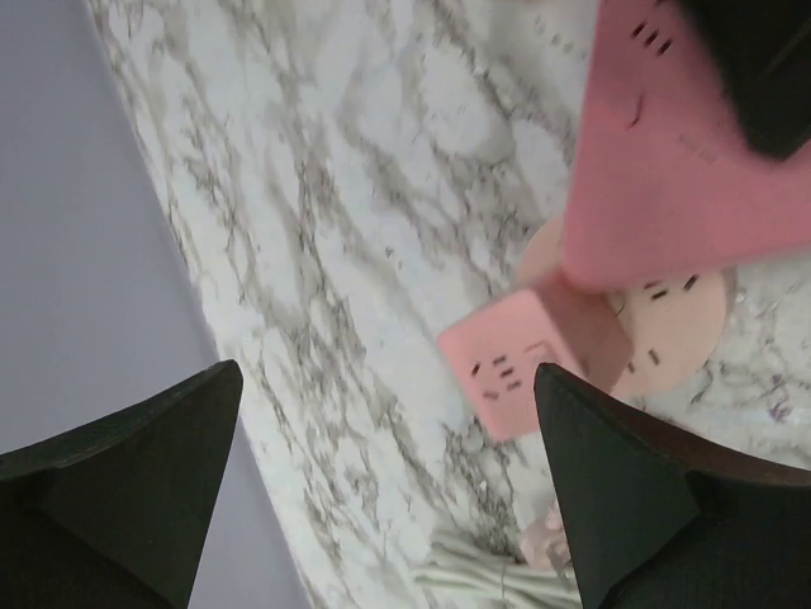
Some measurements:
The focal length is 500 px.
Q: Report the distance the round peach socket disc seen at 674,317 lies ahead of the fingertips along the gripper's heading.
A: 6.2 cm along the approach axis.
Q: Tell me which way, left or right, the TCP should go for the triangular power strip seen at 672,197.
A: Going by the photo, right.
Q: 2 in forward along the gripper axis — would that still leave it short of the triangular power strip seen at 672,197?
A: yes
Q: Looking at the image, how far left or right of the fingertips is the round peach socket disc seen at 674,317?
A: About 12.9 cm right.
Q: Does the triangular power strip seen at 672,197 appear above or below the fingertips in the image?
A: The triangular power strip seen at 672,197 appears above the fingertips in the image.
